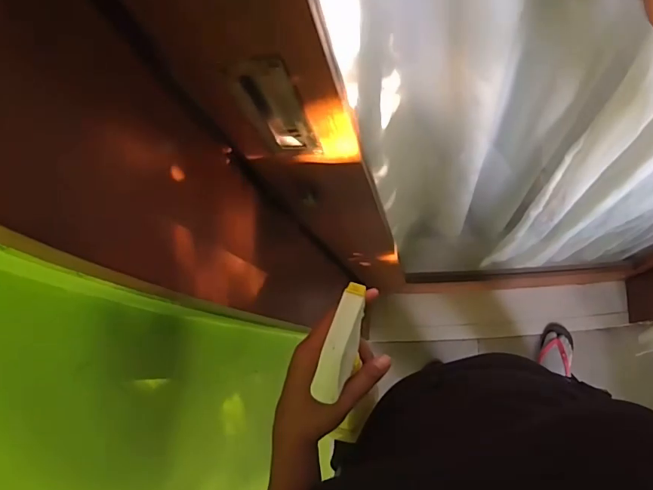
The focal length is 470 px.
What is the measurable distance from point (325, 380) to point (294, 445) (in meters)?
0.071

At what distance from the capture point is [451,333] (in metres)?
1.332

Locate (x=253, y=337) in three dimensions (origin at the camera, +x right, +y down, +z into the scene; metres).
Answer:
(-0.135, 0.165, 0.823)

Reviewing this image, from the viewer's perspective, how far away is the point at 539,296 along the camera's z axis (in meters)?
1.297

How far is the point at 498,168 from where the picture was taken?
0.911 m

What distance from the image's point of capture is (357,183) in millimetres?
499

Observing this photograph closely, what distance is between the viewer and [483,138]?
59.3 cm

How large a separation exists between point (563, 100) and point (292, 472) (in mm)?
483

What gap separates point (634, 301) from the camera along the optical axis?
1.187 m

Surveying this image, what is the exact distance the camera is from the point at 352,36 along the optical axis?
35.5cm

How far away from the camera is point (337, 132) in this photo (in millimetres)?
385

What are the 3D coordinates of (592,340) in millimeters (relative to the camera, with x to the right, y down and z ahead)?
(764, 300, 1196)

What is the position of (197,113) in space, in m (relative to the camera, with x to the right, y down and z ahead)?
(-0.109, -0.102, 0.361)

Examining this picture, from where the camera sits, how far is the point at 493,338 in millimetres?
1309
